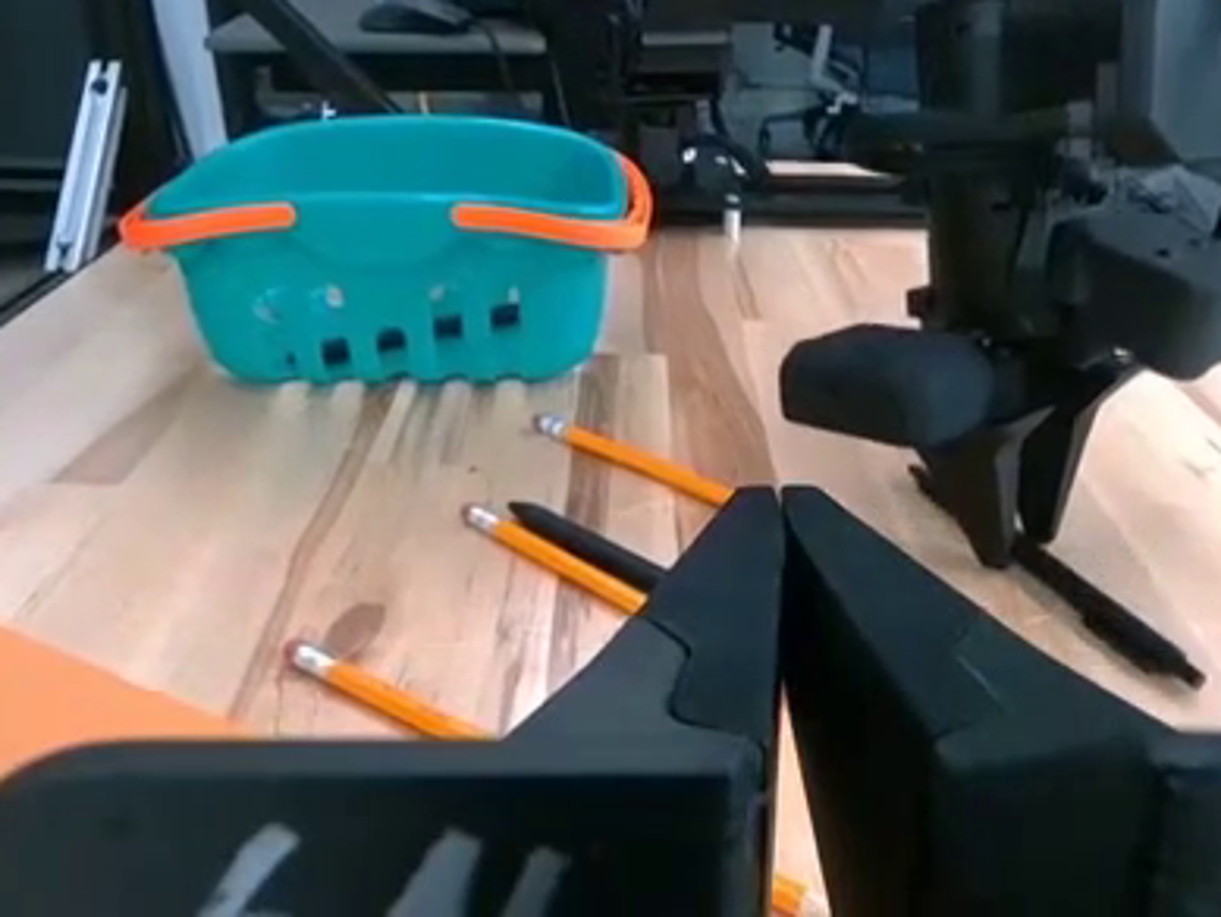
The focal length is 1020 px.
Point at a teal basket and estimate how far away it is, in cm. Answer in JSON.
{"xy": [390, 243], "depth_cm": 44.7}
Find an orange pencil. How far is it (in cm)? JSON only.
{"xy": [488, 522], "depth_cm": 39.7}
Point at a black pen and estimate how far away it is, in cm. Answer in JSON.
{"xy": [550, 526], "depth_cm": 39.6}
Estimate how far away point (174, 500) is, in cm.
40.6
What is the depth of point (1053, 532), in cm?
39.4
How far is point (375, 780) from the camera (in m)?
0.03
